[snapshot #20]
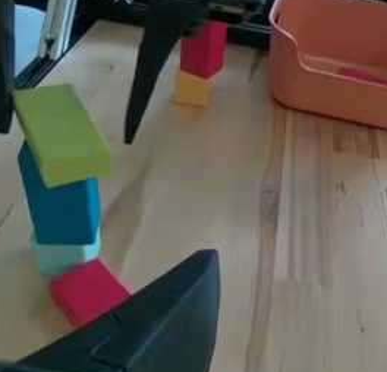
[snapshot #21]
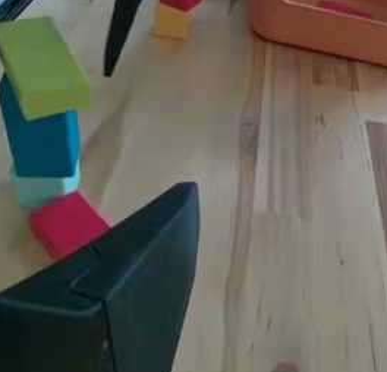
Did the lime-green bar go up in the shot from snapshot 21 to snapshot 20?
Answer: no
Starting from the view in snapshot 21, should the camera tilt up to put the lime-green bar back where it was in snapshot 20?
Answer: yes
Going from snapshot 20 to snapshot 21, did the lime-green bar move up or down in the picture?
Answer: up
